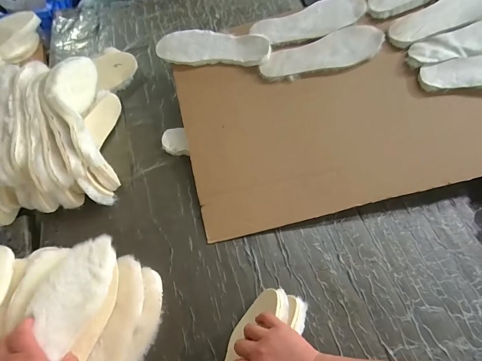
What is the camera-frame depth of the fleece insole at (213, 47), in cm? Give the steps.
Opposite edges: (155, 47), (271, 48)
Real size parallel to the image plane ≈ 27.5 cm
Apparent size = √((271 - 155)² + (48 - 47)²) = 116 px
Focal length ≈ 280 px
Distance = focal length · real size / apparent size = 280 · 27.5 / 116 = 66.4 cm
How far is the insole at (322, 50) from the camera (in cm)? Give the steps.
Opposite edges: (261, 75), (384, 34)
Real size parallel to the image plane ≈ 29.1 cm
Apparent size = √((384 - 261)² + (75 - 34)²) = 130 px
Distance = focal length · real size / apparent size = 280 · 29.1 / 130 = 62.7 cm
